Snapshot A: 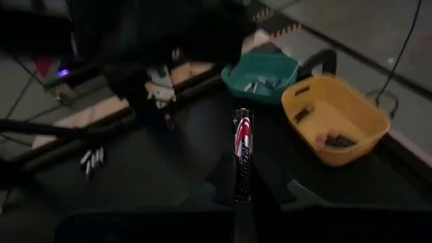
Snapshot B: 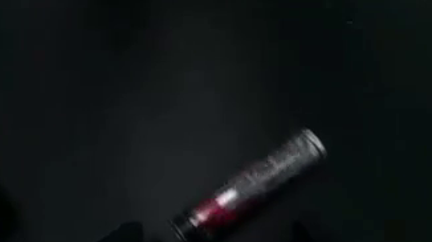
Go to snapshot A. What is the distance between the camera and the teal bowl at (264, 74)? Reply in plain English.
The camera sees the teal bowl at (264, 74) at a depth of 53.0 cm.
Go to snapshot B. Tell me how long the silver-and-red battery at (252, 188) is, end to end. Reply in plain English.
The true length of the silver-and-red battery at (252, 188), not its pixel size, is 4.4 cm.
